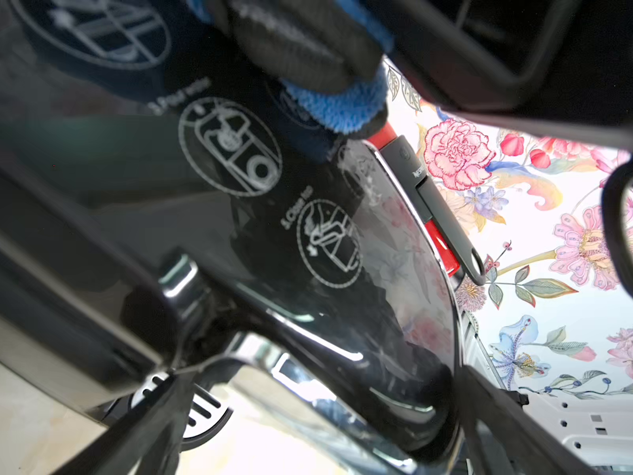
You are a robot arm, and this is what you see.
**What depth does the camera see the point at (421, 118) at? Give it in centimeters.**
Around 60.4 centimeters

**Depth of the point at (549, 208) from the viewer? Give it in centimeters.**
Around 50.5 centimeters

**Estimate depth: the point at (181, 19). Give it in centimeters.**
Around 6.4 centimeters

